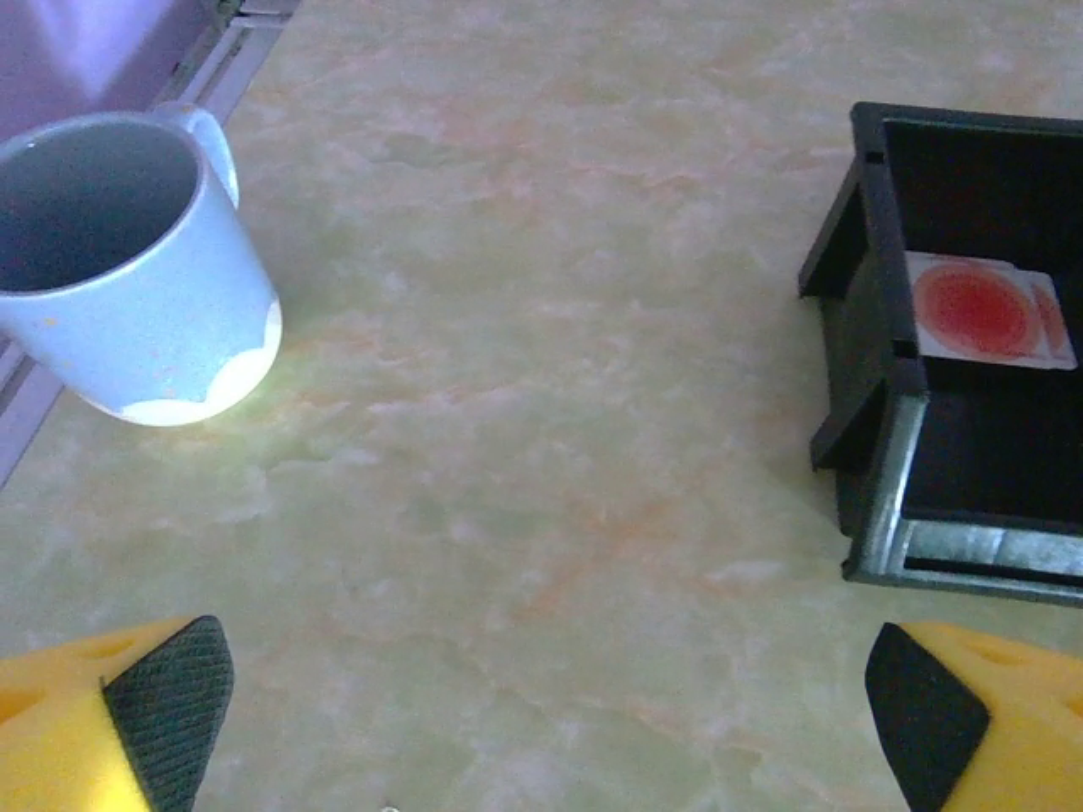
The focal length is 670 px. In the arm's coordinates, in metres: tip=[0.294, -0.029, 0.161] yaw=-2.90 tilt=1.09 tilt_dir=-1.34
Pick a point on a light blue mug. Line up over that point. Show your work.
Light blue mug: pixel (122, 271)
Spot straight below the gripper: (547, 741)
Error right in the image ≈ -0.132 m
Error up in the image ≈ 0.117 m
Image right, in the arm's axes = (cos(yaw), sin(yaw)) = (cos(-2.90), sin(-2.90)) = (-0.971, -0.239)
Image up, in the arm's axes = (-sin(yaw), cos(yaw)) = (0.239, -0.971)
Move = error right * image right + error up * image up = -0.132 * (-0.971, -0.239) + 0.117 * (0.239, -0.971) = (0.156, -0.082) m
Goal = tip + move = (0.294, -0.029) + (0.156, -0.082) = (0.450, -0.111) m
Distance to move = sqrt(0.156^2 + (-0.082)^2) = 0.176 m
Lined up before moving (within 0.02 m)? 0.176 >= 0.02, so no
